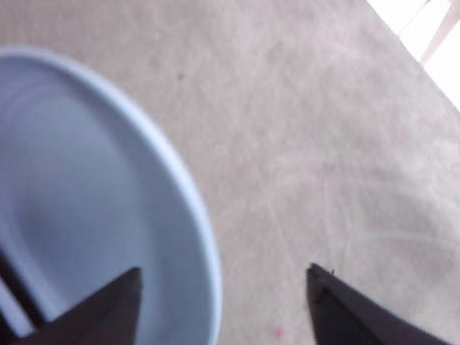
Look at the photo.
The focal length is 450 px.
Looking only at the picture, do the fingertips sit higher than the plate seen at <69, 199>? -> No.
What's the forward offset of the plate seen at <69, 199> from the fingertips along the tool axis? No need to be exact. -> Close to 5 in.
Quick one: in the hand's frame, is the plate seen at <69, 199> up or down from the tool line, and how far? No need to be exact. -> Move the gripper 1 in down.
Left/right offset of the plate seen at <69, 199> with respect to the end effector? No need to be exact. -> Maybe 3 in left.
